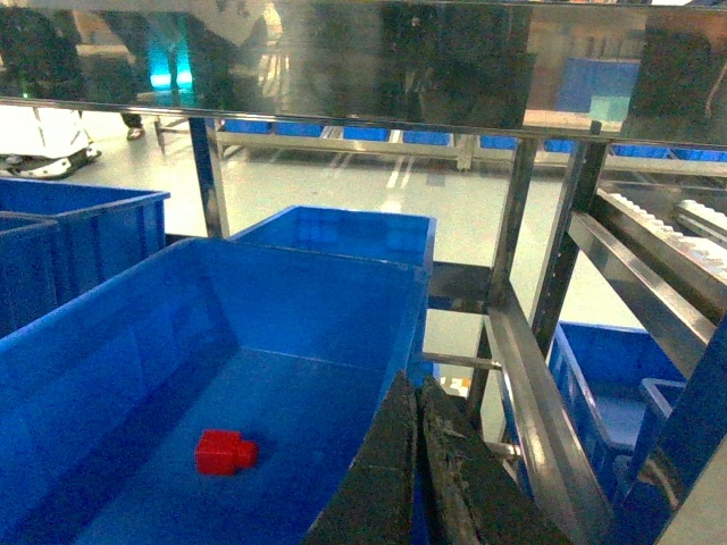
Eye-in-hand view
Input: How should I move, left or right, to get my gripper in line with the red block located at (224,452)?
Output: Should be left.
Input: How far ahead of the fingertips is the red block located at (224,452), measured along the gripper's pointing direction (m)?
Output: Something like 0.227 m.
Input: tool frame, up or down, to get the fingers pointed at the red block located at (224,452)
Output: You'd move down.
